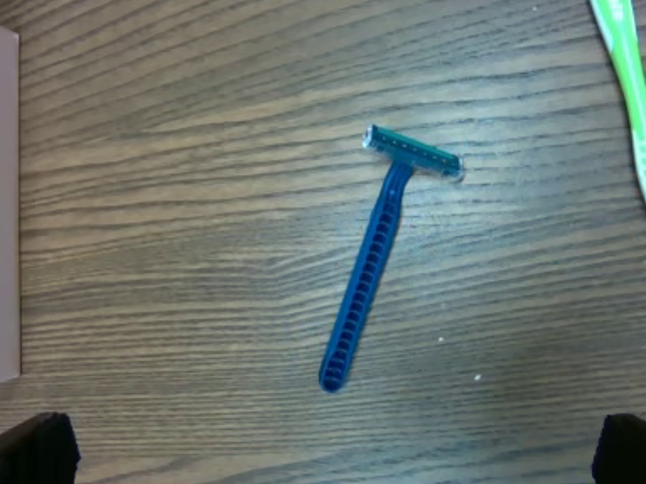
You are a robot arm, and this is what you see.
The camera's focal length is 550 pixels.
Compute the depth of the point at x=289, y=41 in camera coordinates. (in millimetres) Roughly 255 mm.
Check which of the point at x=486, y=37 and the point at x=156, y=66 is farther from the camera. The point at x=156, y=66.
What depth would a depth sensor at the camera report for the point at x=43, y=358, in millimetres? Roughly 292 mm.
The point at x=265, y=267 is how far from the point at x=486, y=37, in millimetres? Roughly 140 mm.
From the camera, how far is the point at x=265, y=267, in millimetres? Roughly 258 mm.
